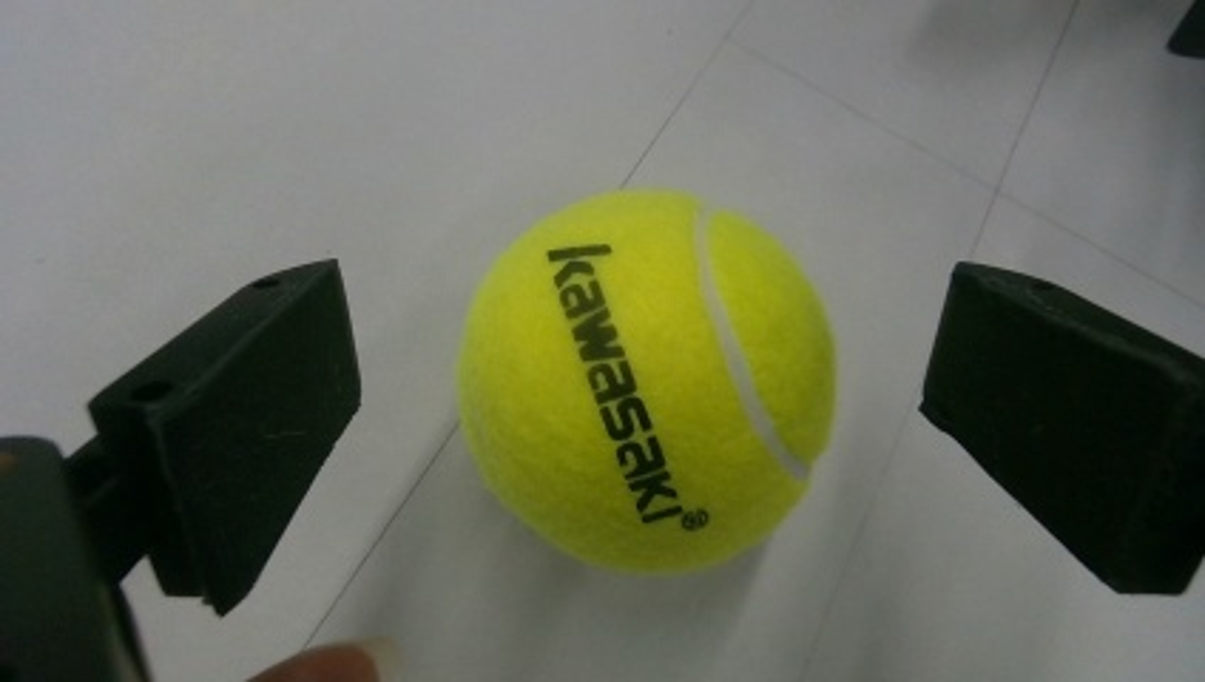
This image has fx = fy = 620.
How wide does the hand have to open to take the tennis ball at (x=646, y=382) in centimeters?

5.8

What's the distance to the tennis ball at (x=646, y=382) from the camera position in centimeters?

8.1

